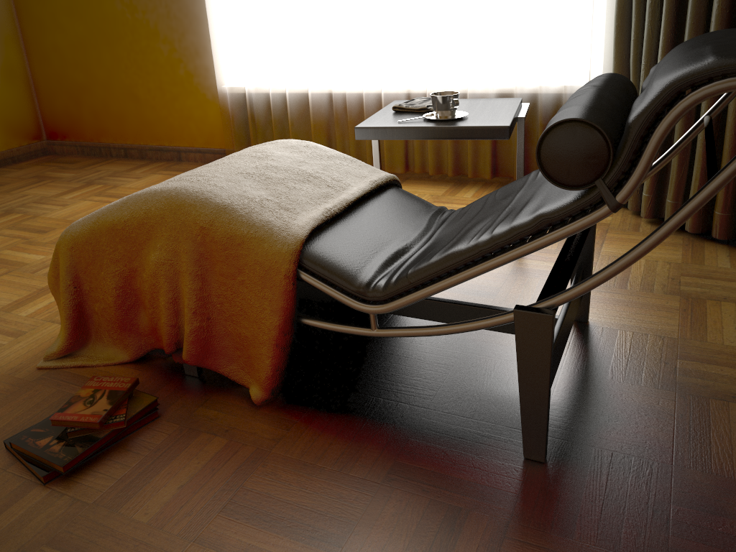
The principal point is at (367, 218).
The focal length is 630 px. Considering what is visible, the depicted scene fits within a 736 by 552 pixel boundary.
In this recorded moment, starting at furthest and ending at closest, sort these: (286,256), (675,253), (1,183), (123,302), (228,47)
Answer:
(1,183), (228,47), (675,253), (123,302), (286,256)

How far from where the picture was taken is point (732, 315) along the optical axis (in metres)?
1.79

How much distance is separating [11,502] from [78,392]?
0.28 metres

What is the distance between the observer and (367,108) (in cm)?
324

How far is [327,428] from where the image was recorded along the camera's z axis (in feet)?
4.73

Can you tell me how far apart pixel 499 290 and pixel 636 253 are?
0.96 m

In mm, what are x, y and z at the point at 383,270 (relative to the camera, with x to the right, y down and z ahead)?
(36, 120, 1472)

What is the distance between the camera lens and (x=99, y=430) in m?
1.42

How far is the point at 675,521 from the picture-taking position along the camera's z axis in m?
1.13

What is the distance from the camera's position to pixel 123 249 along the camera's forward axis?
164 cm

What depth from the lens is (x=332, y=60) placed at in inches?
128

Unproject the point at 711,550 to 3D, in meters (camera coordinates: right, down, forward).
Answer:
(0.58, 0.56, 1.07)

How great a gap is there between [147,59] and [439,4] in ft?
6.37

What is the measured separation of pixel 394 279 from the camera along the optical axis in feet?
4.52

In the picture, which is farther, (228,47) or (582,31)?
(228,47)

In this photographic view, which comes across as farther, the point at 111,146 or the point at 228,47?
the point at 111,146

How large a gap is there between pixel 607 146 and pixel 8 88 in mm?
4348

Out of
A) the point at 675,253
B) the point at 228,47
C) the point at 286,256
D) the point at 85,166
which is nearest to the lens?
the point at 286,256

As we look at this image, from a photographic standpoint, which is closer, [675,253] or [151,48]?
[675,253]

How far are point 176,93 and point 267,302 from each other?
2.79 meters

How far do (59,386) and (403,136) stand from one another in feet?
4.01

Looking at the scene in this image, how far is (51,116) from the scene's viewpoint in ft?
14.6

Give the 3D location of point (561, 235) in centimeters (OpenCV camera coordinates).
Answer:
(35, 3, 114)
